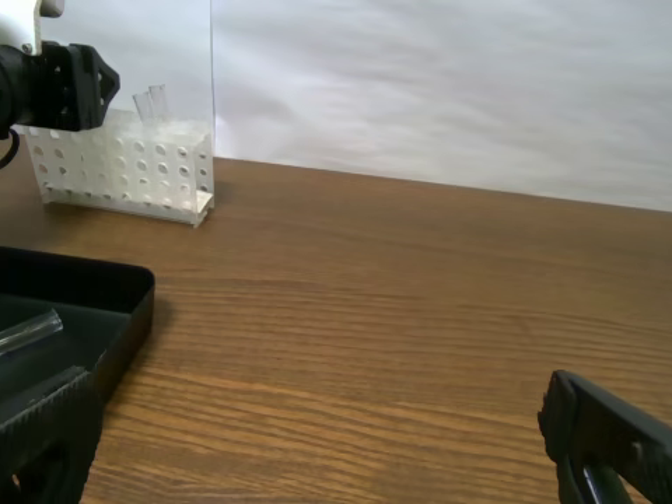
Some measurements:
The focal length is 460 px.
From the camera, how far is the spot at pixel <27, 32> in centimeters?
Approximately 33.8 centimeters.
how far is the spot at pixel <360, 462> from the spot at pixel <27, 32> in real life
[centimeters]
Approximately 39.0 centimeters.
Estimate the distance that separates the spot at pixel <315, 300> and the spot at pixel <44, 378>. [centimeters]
Approximately 21.1 centimeters.
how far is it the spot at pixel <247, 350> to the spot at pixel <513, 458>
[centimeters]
Approximately 19.6 centimeters.
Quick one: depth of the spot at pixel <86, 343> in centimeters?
Approximately 32.8 centimeters.
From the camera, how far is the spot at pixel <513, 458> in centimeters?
Approximately 29.6 centimeters.
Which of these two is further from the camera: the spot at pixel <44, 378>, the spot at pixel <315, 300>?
The spot at pixel <315, 300>.
